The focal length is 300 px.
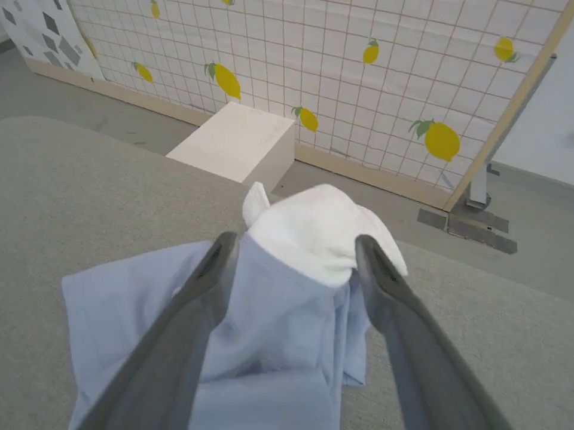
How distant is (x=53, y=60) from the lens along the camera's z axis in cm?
114.2

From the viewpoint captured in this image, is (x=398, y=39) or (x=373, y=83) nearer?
(x=398, y=39)

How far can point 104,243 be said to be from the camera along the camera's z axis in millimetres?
297

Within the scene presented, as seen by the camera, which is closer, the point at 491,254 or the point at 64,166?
the point at 64,166

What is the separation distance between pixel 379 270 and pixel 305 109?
0.75m

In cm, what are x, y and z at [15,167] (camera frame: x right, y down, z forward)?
(-35.8, -6.3, 37.6)

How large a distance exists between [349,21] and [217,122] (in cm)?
41.6

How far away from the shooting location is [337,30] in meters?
0.60

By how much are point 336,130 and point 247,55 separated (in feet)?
0.98

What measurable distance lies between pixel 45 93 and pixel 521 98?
161.0 centimetres

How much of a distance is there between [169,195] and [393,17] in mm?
524

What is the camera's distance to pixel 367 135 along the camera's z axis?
0.75m

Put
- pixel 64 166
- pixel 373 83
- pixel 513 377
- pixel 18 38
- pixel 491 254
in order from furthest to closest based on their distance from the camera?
pixel 18 38, pixel 491 254, pixel 373 83, pixel 64 166, pixel 513 377

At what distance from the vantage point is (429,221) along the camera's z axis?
0.79 metres

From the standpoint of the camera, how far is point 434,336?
0.07m

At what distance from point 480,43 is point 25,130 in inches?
30.40

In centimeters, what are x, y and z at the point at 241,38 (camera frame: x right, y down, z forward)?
(-10.9, -43.3, 71.4)

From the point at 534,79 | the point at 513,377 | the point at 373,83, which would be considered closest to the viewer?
the point at 513,377

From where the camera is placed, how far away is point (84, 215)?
32.0 cm

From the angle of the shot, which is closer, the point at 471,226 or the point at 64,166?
the point at 64,166

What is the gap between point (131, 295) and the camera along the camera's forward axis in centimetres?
23.5

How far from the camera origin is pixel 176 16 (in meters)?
0.75

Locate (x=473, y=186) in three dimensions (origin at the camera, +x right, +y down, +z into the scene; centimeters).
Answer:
(48.3, -7.5, 75.6)
